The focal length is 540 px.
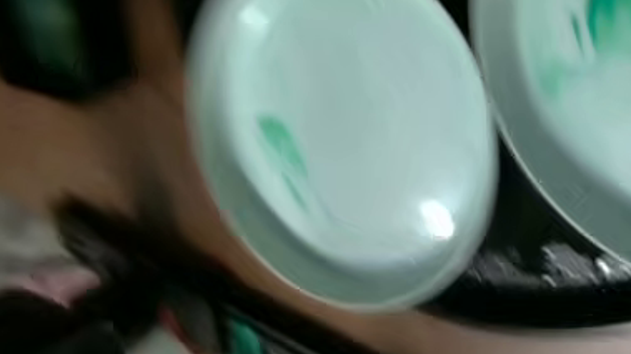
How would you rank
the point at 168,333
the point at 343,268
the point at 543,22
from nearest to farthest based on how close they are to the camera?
the point at 543,22
the point at 343,268
the point at 168,333

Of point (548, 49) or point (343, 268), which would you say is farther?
point (343, 268)

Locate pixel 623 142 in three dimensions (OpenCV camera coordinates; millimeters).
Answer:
(115, -13, 189)

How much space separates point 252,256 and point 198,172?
7.8cm

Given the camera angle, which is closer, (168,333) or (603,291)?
(603,291)

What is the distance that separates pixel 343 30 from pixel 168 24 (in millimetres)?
166

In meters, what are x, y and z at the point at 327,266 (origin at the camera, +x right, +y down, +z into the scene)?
(0.007, 0.051, 0.313)

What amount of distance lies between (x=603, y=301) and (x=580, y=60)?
105 millimetres

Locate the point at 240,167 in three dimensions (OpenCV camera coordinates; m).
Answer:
(-0.045, -0.006, 0.338)

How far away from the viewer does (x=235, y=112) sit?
0.33 metres

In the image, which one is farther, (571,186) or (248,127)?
(248,127)

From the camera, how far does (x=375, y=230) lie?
0.29 metres

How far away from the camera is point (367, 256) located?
0.30 meters

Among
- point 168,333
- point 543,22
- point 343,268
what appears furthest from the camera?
point 168,333

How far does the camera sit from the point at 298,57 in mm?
290

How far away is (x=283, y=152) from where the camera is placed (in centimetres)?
31.5

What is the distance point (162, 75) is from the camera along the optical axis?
413 mm

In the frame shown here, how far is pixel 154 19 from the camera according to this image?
392 millimetres

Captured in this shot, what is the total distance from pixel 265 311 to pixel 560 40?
1.003 ft

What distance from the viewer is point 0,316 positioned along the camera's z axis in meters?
0.45

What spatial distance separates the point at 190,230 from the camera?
475mm

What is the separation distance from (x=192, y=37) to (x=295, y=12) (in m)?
0.11

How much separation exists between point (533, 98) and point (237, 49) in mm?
171
